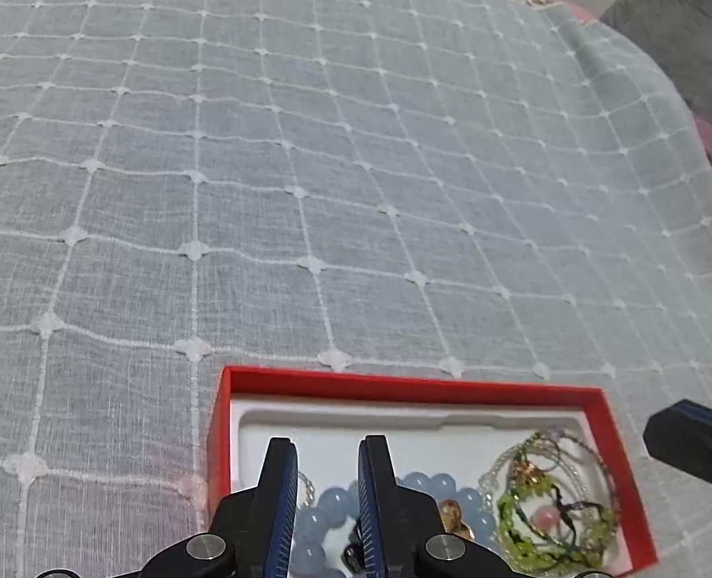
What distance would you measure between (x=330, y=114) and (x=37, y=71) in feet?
0.998

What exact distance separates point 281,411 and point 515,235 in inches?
12.64

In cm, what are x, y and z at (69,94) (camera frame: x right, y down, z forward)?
(-25.0, -17.7, 35.4)

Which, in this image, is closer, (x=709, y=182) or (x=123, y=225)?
(x=123, y=225)

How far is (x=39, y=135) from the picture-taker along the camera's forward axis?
0.982 feet

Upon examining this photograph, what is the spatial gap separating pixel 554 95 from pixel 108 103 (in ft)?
1.979

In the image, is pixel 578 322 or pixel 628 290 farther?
pixel 628 290

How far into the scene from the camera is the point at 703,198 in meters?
0.544

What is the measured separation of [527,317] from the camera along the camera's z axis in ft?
1.122

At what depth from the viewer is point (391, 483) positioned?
0.098 m

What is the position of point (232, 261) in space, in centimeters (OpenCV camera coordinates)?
(-7.1, -1.7, 27.5)

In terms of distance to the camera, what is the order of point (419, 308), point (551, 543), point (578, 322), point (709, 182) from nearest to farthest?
point (551, 543)
point (419, 308)
point (578, 322)
point (709, 182)

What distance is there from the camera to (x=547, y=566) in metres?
0.167

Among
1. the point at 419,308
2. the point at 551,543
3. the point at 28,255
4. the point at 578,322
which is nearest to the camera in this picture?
the point at 551,543

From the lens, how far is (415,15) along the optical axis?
2.075 ft

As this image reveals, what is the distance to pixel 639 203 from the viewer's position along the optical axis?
0.577 metres

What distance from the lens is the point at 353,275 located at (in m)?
0.303

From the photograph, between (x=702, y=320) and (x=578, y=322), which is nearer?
(x=578, y=322)

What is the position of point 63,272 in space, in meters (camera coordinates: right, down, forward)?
(-0.155, -0.011, 0.227)

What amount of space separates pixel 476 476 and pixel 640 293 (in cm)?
34.8

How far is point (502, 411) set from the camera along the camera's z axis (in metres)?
0.205

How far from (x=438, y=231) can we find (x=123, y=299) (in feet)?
0.787

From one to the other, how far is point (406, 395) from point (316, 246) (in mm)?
148
